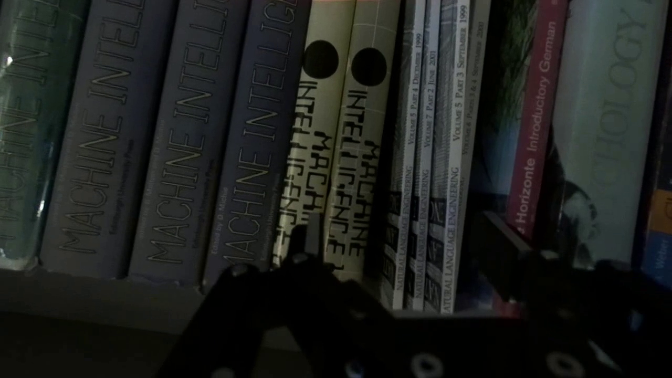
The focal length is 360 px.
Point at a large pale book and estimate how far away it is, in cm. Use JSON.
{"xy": [304, 143], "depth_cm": 22.2}
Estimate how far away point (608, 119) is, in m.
0.177
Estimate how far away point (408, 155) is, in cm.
20.6
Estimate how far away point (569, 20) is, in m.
0.183
